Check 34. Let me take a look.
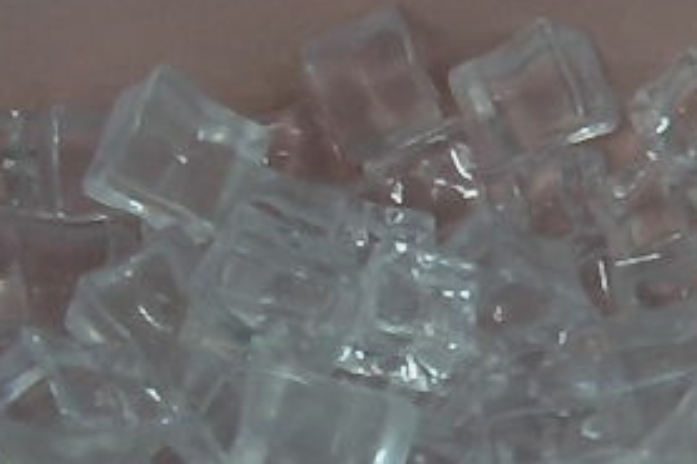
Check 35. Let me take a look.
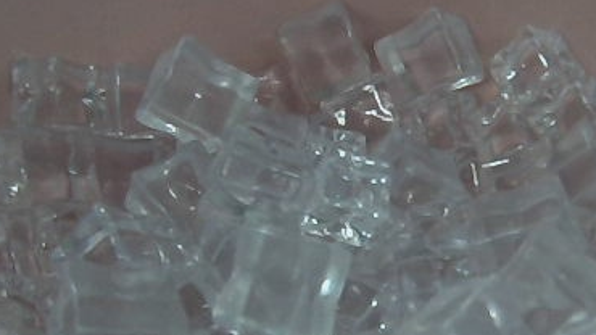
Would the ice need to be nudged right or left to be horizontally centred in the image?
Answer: right
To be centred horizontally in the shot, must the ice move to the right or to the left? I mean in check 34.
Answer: right
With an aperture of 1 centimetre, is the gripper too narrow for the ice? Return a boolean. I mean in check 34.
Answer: true
